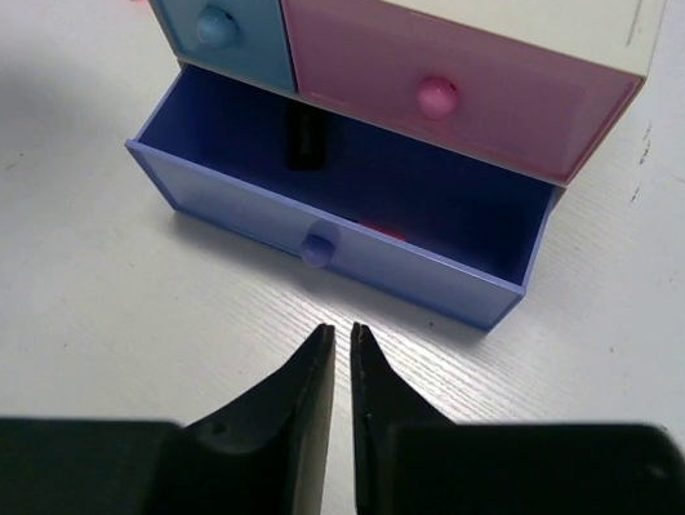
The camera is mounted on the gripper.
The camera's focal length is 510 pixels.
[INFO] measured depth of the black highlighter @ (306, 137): 14 inches
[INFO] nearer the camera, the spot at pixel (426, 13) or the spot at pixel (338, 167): the spot at pixel (426, 13)
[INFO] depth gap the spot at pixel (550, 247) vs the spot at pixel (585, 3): 5 inches
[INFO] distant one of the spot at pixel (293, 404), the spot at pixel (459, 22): the spot at pixel (459, 22)
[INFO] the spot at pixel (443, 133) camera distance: 10 inches
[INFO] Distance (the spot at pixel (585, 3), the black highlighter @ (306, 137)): 7 inches
